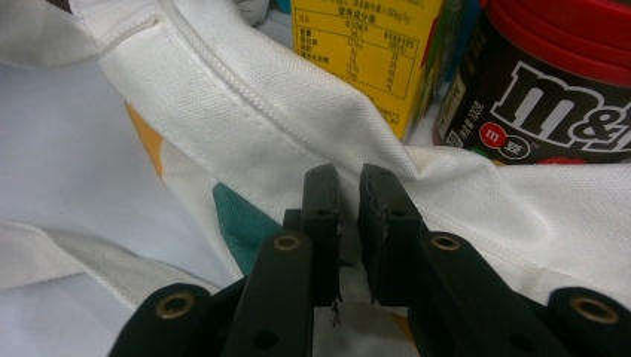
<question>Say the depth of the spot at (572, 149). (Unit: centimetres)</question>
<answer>The depth is 9.1 centimetres.</answer>
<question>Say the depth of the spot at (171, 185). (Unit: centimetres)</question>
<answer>The depth is 12.3 centimetres.</answer>
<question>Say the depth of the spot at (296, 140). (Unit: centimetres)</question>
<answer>The depth is 9.5 centimetres.</answer>
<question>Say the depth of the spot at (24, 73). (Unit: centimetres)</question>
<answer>The depth is 17.4 centimetres.</answer>
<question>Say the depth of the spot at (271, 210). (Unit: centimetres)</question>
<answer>The depth is 10.2 centimetres.</answer>
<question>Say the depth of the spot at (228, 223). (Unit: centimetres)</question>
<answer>The depth is 10.5 centimetres.</answer>
